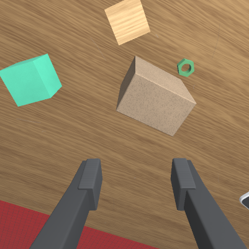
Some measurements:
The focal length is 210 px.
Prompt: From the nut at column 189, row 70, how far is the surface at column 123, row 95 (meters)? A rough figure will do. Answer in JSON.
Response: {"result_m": 0.11}

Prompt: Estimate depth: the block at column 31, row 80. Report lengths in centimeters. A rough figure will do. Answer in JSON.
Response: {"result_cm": 24}

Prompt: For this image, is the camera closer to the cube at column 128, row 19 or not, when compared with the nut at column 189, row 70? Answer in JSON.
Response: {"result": true}

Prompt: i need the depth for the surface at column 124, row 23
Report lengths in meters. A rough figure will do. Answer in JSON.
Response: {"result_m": 0.22}

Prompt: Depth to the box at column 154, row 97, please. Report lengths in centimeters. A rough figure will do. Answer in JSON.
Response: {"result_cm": 21}

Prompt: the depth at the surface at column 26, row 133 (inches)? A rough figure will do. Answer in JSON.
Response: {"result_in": 13}

